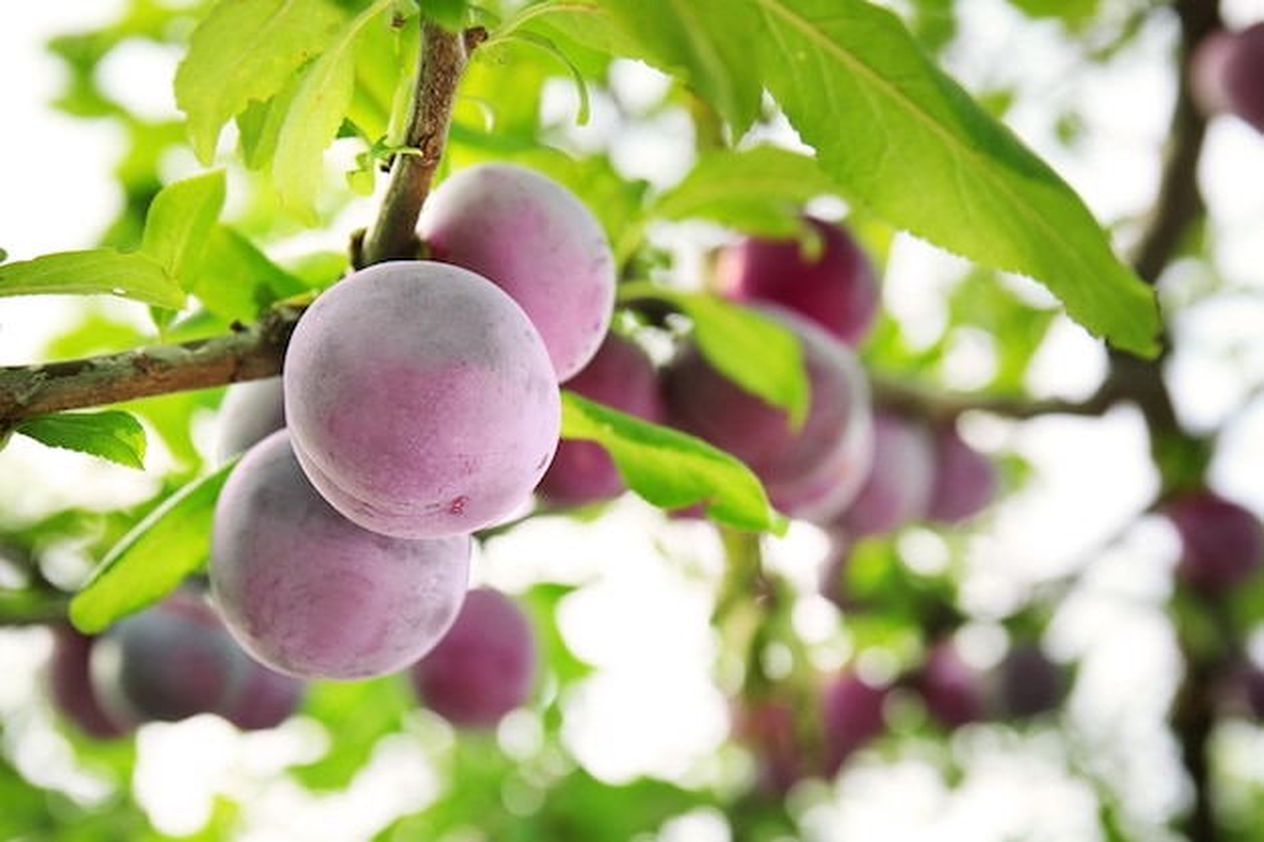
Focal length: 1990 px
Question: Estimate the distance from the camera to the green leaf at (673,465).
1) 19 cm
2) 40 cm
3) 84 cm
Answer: 2) 40 cm

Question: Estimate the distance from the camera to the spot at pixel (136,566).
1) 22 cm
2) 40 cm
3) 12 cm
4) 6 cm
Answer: 2) 40 cm

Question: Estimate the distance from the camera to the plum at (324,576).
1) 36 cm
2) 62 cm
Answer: 1) 36 cm

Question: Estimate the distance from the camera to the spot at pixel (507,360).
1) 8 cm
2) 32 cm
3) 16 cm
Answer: 2) 32 cm

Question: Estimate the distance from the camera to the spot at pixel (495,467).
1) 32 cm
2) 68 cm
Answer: 1) 32 cm

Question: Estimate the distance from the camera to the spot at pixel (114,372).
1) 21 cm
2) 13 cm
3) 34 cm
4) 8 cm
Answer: 3) 34 cm

